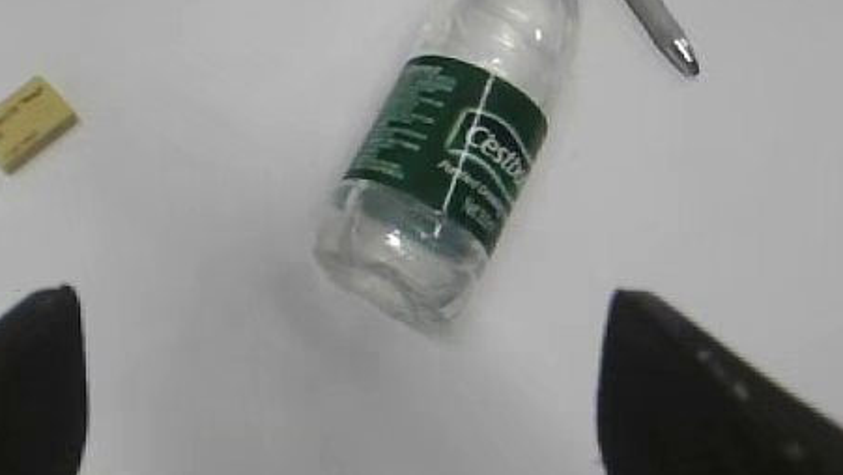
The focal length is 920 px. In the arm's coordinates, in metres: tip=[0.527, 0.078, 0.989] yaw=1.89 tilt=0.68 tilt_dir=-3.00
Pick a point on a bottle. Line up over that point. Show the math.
Bottle: pixel (457, 143)
Going straight down, the gripper lands at: (246, 384)
Error right in the image ≈ 0.062 m
Error up in the image ≈ 0.074 m
Image right, in the arm's axes = (cos(yaw), sin(yaw)) = (cos(1.89), sin(1.89)) = (-0.314, 0.949)
Image up, in the arm's axes = (-sin(yaw), cos(yaw)) = (-0.949, -0.314)
Move = error right × image right + error up × image up = 0.062 × (-0.314, 0.949) + 0.074 × (-0.949, -0.314) = (-0.090, 0.036) m
Target = tip + move = (0.527, 0.078) + (-0.090, 0.036) = (0.437, 0.114) m
Length of the move = √((-0.090)² + 0.036²) = 0.097 m
Lined up to begin with (within 0.02 m)? 0.097 ≥ 0.02, so no
